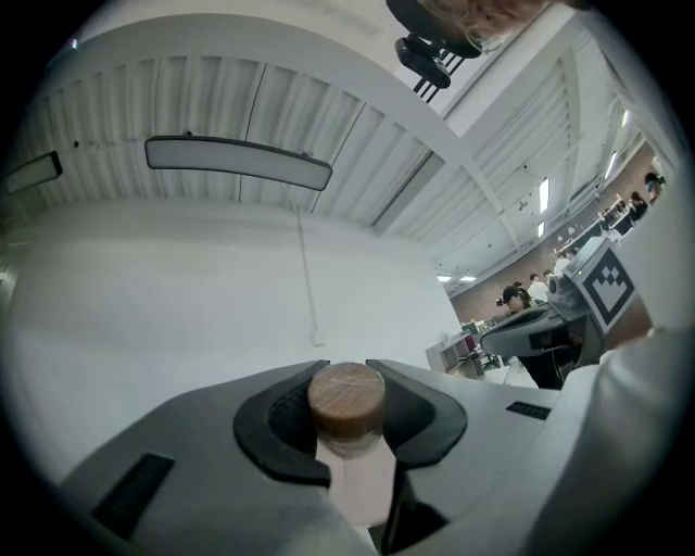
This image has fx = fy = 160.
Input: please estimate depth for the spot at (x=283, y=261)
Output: 120 centimetres.
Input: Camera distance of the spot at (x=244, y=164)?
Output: 73 centimetres.
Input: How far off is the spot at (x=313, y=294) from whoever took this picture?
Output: 118 centimetres.
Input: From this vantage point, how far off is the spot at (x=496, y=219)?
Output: 261 centimetres.
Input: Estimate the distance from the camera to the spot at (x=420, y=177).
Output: 147 centimetres.
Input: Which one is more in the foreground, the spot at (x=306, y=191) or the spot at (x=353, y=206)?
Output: The spot at (x=306, y=191).
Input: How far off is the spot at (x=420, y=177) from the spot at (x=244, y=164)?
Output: 158 centimetres.
